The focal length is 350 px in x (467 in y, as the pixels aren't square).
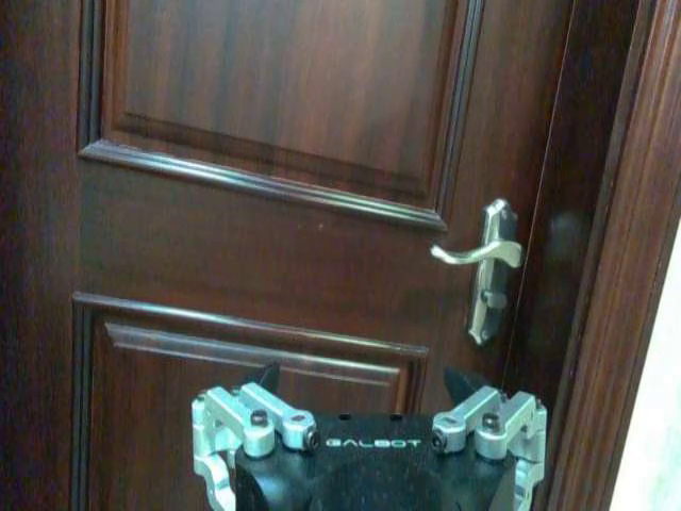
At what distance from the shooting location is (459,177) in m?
0.48

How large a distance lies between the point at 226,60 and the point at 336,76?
5.36 inches

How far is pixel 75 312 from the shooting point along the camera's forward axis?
0.45 metres

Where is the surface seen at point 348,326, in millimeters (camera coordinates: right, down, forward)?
(3, 71, 489)

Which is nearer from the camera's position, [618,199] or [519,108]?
[618,199]

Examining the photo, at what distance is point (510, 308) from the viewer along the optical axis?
49.7 centimetres

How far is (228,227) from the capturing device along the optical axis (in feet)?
1.49

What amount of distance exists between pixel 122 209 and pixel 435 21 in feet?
1.42

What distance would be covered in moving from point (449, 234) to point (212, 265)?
321 mm

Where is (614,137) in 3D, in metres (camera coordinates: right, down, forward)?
(0.294, -0.099, 0.384)

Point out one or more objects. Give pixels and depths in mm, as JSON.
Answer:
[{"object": "handle", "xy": [483, 261], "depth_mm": 475}]

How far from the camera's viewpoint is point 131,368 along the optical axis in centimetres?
46.5

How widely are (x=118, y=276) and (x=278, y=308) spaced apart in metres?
0.20

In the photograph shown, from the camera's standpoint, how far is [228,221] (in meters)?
0.45

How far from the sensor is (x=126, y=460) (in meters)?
0.48

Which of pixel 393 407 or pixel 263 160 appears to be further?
pixel 393 407

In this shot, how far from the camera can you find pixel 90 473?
0.48 meters
